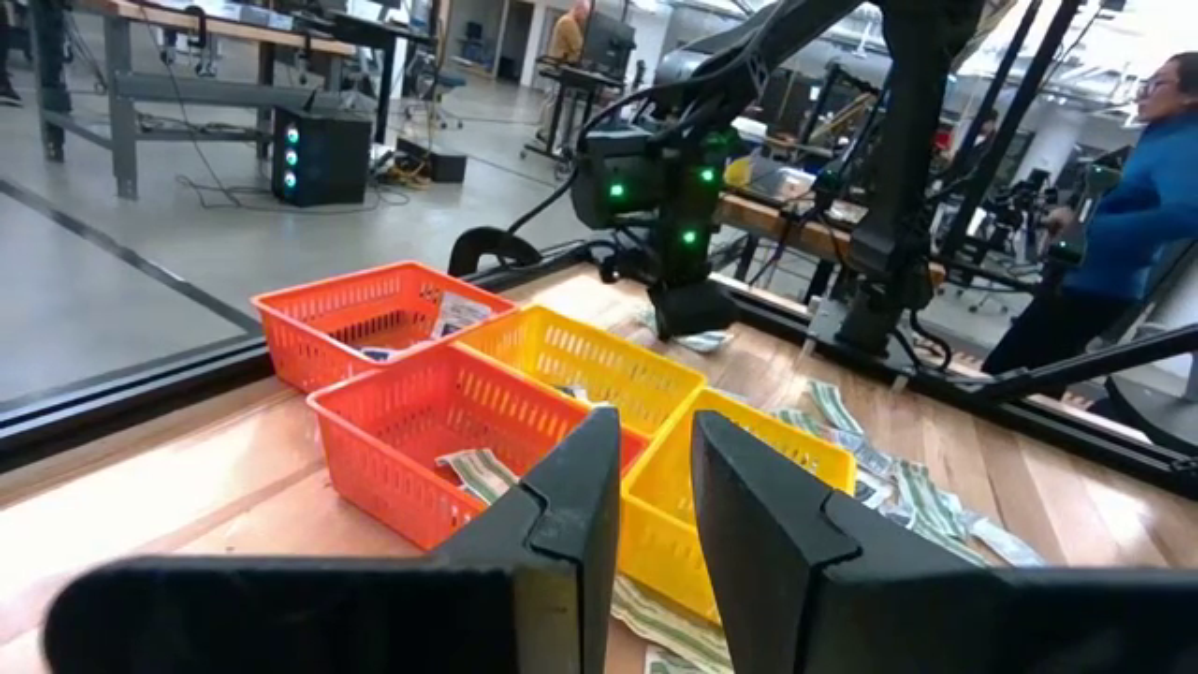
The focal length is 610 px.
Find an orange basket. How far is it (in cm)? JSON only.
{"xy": [397, 306], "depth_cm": 50.1}
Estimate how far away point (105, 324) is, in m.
1.671
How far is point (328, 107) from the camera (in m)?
2.971
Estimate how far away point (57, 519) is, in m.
0.269
